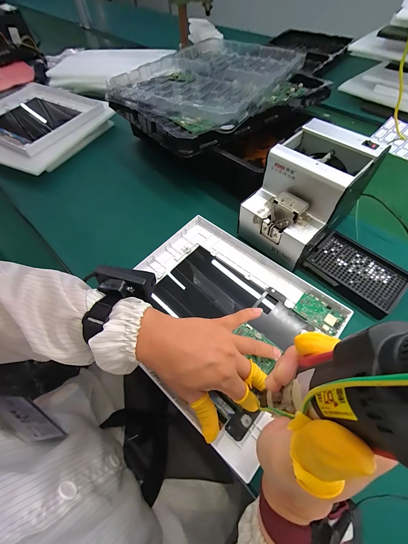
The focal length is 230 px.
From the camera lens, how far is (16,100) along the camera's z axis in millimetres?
855

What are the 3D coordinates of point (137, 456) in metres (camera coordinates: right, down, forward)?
(-0.122, 0.336, 0.426)

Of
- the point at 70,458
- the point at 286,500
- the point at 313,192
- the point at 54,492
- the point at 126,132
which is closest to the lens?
the point at 286,500

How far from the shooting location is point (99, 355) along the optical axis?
226 millimetres

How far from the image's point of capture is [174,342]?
0.236 m

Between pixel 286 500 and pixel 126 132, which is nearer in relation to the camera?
pixel 286 500

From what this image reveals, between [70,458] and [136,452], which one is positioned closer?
[70,458]

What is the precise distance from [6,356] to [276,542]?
1.029ft

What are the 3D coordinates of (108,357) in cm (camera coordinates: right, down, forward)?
(-9.3, 8.4, 23.0)

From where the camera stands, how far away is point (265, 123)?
527mm

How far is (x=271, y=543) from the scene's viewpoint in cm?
15.8

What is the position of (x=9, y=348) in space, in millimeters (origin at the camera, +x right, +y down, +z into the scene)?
(-220, 87, 266)

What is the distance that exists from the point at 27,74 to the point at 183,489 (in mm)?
1838

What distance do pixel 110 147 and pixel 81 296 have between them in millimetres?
617

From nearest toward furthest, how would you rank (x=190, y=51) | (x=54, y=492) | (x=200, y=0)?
1. (x=54, y=492)
2. (x=190, y=51)
3. (x=200, y=0)

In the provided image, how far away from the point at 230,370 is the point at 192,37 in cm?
145.1

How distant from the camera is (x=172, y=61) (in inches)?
26.41

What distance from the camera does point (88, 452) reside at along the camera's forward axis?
305 mm

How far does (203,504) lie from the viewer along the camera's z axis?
0.384 metres

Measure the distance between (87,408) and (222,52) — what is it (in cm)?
108.2

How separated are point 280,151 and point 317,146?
104mm

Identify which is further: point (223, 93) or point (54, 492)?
point (223, 93)

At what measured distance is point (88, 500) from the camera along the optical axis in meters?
0.253
